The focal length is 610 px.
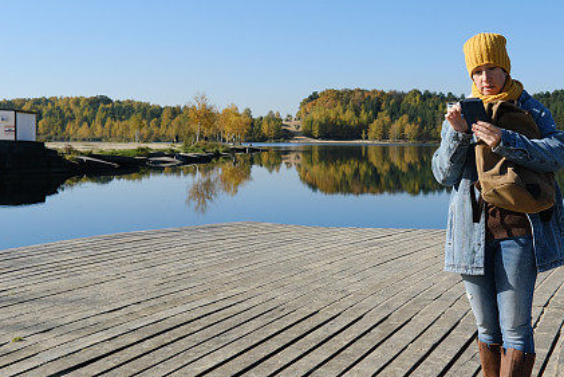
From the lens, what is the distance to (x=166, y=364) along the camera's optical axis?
363 centimetres

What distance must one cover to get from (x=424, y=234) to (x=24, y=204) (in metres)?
17.2

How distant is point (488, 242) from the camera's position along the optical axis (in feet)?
7.69

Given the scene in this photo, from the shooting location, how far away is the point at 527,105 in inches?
96.0

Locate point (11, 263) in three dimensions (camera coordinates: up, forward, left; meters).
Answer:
(-0.78, 6.80, 2.80)

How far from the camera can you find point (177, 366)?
358 cm

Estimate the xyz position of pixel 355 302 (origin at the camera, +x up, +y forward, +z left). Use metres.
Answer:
(-0.91, 4.85, -0.59)

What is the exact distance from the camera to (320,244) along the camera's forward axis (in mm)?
7938

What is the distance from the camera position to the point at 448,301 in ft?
15.6

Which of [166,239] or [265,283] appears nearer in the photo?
[265,283]

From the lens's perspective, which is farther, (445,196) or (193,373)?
(445,196)

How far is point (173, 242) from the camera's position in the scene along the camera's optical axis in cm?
811

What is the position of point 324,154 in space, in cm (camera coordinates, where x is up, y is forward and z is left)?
(415, 7597, -545)

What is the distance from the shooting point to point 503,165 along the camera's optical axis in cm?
224

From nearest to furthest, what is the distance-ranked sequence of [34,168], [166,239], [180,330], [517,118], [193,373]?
[517,118], [193,373], [180,330], [166,239], [34,168]

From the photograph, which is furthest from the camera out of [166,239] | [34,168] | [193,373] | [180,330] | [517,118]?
[34,168]

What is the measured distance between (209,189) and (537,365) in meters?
27.4

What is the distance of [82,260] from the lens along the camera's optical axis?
6860 millimetres

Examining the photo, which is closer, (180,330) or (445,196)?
(180,330)

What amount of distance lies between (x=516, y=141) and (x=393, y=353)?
1829mm

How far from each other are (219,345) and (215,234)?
488 centimetres

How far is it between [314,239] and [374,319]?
13.5 ft

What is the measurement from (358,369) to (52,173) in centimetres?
3712
